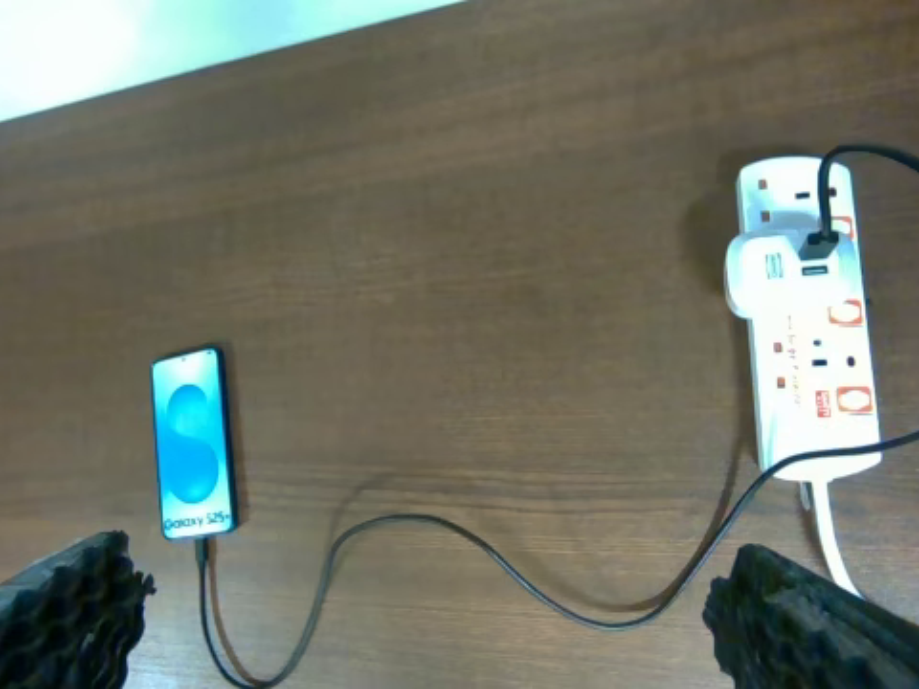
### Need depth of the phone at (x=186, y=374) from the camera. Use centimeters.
55.0 centimeters from the camera.

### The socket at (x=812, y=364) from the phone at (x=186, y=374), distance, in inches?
About 19.1 inches, straight-line.

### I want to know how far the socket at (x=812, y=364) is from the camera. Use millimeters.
Roughly 386 millimeters.

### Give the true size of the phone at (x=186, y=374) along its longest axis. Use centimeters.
I'd guess 15.9 centimeters.

